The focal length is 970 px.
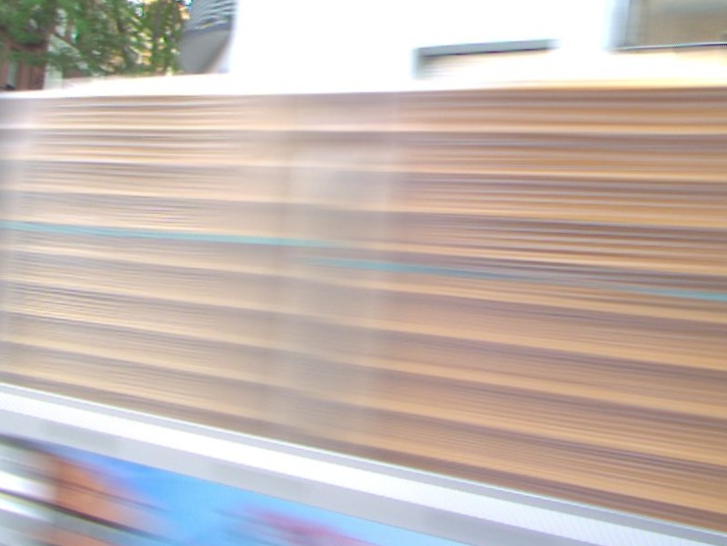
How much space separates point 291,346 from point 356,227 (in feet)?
1.13

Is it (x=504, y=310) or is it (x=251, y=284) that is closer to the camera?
(x=504, y=310)

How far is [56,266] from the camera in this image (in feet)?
8.86

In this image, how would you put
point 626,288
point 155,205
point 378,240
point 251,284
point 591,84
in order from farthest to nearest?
1. point 155,205
2. point 251,284
3. point 378,240
4. point 591,84
5. point 626,288

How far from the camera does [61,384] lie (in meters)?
2.62

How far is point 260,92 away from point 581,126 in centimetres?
80

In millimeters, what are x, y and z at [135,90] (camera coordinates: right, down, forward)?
(-571, -438, 2566)

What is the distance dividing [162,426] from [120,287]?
1.65 ft

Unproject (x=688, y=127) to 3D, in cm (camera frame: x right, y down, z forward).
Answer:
(59, -25, 173)

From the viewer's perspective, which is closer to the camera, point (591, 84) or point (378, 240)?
point (591, 84)

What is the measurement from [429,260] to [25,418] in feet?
3.63

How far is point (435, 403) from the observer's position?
1999 millimetres

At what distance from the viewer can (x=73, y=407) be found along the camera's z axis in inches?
101

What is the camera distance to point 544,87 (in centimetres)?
193

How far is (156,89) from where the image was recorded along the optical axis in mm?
2522

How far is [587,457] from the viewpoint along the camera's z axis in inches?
69.7

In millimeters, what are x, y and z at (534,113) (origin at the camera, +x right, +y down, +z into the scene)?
(340, -301, 1927)

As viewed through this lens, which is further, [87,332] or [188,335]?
[87,332]

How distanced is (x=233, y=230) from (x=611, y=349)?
102 cm

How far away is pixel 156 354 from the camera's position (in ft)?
8.15

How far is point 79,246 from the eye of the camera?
8.73ft

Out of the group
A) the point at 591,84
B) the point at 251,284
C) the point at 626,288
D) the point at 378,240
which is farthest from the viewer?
the point at 251,284

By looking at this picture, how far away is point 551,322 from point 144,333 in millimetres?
1072
